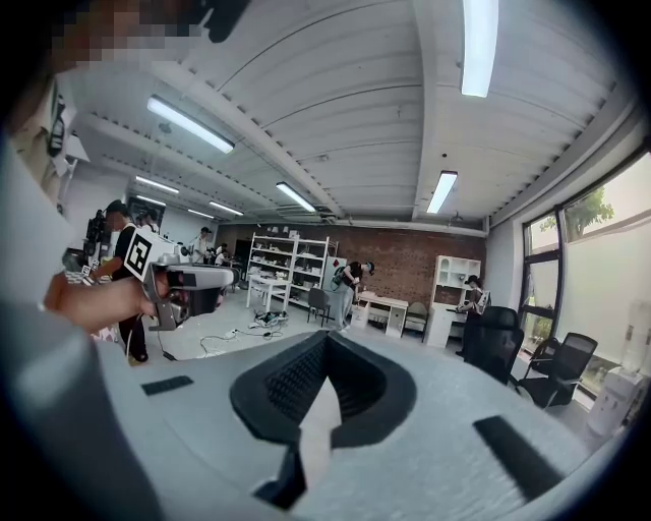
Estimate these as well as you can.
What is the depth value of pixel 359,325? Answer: about 3464 mm
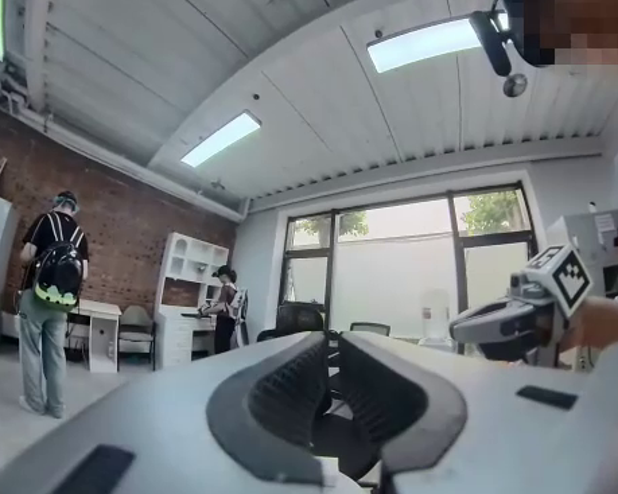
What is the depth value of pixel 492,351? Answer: about 192 mm
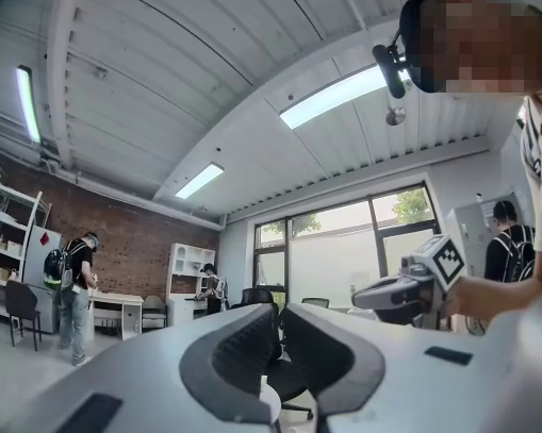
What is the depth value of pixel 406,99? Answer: about 1193 mm
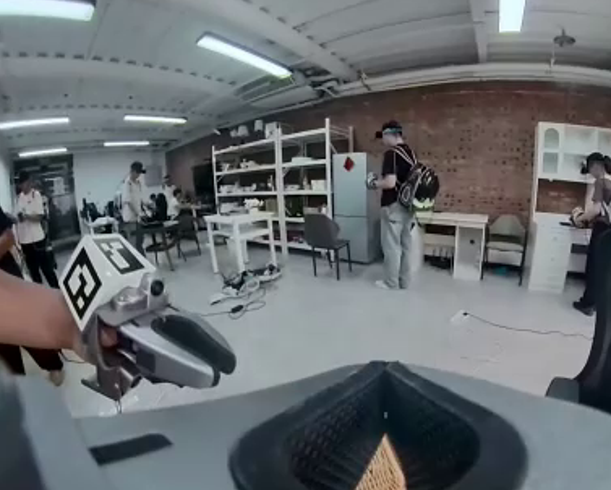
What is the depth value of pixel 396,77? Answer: about 2667 mm
